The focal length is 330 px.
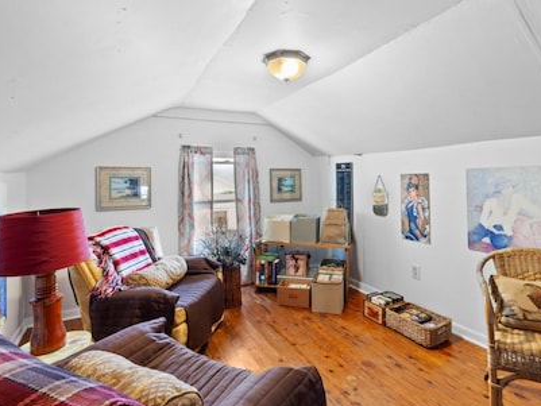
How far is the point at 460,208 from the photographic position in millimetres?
2598

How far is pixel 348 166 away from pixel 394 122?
1250 millimetres

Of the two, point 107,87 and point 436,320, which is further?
point 436,320

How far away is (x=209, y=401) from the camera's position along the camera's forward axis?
127 cm

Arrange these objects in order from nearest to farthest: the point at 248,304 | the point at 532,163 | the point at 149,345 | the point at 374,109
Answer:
the point at 149,345
the point at 532,163
the point at 374,109
the point at 248,304

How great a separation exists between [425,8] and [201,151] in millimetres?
2840

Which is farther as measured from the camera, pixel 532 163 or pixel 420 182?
pixel 420 182

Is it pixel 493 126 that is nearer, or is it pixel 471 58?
pixel 471 58

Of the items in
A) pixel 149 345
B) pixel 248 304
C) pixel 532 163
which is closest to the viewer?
pixel 149 345

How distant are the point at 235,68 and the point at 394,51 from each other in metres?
1.09

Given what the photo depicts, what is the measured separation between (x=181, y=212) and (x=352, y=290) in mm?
2144

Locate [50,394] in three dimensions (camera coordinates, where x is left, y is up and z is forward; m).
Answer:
(0.42, -0.37, 0.71)

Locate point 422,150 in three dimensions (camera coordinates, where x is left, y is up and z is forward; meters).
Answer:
(-1.44, 0.50, 2.90)

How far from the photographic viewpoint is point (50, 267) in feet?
5.32

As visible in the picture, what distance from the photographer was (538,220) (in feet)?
6.76

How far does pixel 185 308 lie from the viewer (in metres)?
2.40

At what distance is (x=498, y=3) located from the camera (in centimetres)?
126

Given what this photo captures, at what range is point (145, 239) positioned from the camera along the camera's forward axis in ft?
10.2

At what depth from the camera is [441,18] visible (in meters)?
1.46

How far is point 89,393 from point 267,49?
1.80m

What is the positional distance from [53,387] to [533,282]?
2.29 meters

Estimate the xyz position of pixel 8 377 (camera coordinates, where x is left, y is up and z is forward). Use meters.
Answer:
(0.55, -0.36, 0.77)

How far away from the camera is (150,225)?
363 cm
